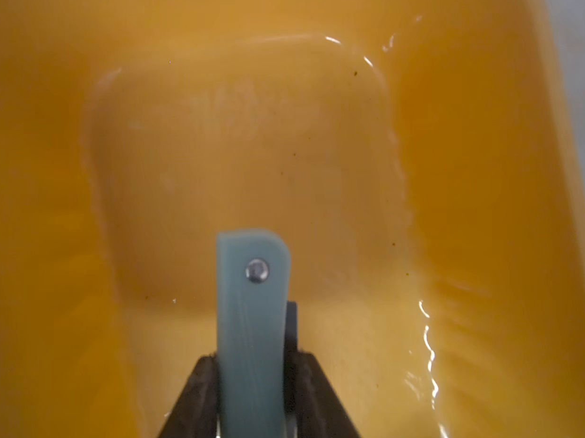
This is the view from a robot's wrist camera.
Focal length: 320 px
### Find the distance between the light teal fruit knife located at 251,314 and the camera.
0.091 metres.

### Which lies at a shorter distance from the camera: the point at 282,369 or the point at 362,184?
The point at 282,369.

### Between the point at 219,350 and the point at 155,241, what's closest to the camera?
The point at 219,350.

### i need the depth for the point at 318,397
0.074 metres.

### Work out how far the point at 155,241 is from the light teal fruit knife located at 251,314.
0.059 metres.

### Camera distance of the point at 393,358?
0.158 metres.

